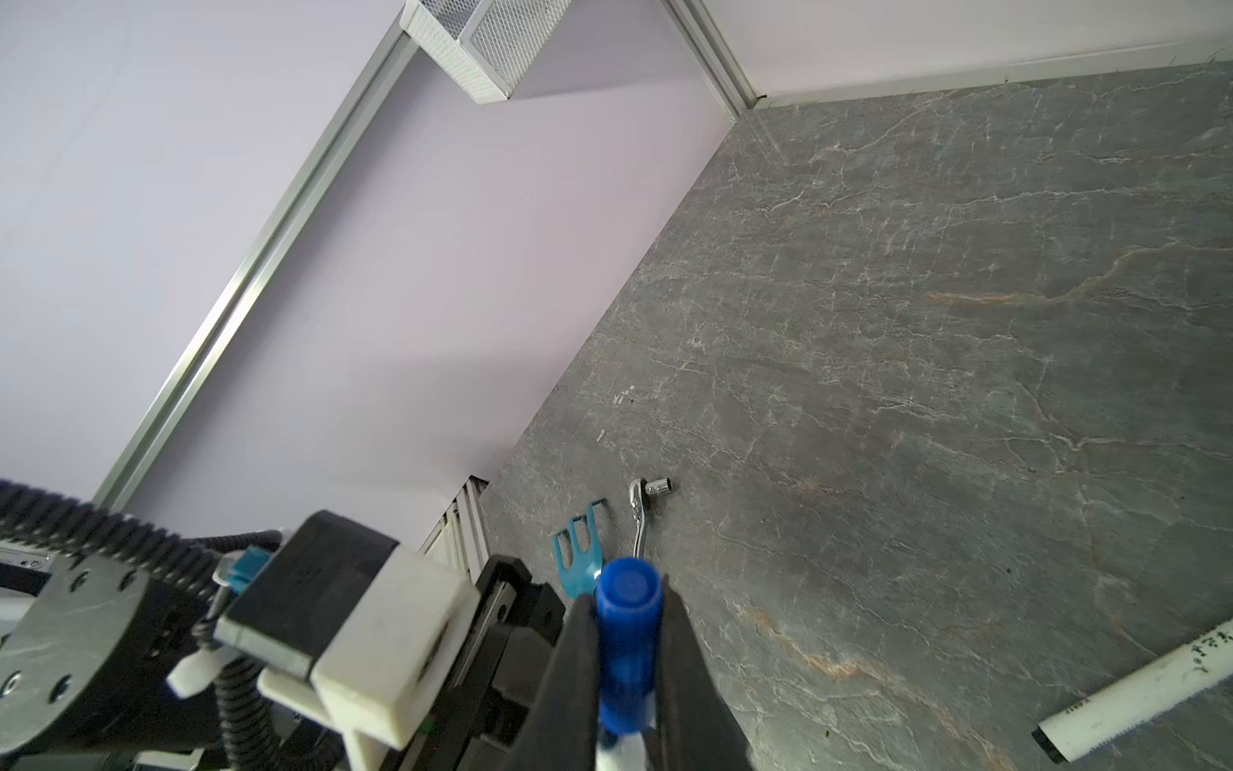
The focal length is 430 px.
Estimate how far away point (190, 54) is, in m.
0.42
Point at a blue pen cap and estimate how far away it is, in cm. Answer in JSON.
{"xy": [631, 587], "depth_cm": 8.2}
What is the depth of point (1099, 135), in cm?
30.4
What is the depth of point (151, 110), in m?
0.43
